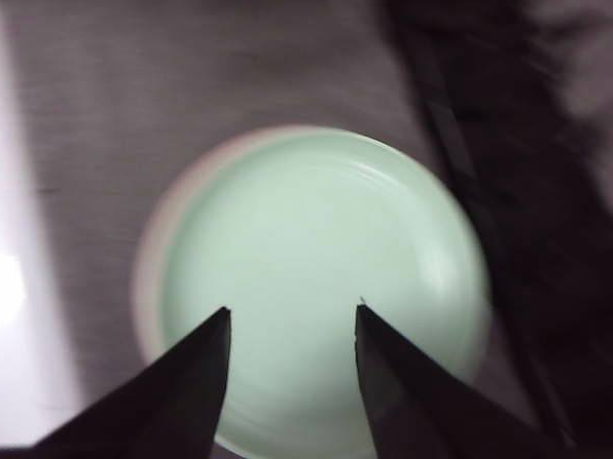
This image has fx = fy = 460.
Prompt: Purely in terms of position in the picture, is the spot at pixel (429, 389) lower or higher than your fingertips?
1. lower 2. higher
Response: 1

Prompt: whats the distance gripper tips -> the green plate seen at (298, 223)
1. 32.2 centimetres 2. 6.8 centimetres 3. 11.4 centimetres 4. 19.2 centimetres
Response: 4

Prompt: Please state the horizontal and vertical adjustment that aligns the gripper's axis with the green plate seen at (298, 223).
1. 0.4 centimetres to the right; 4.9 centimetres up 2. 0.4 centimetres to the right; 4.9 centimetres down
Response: 2

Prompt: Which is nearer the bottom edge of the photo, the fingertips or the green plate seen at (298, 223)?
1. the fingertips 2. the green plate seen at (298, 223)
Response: 1

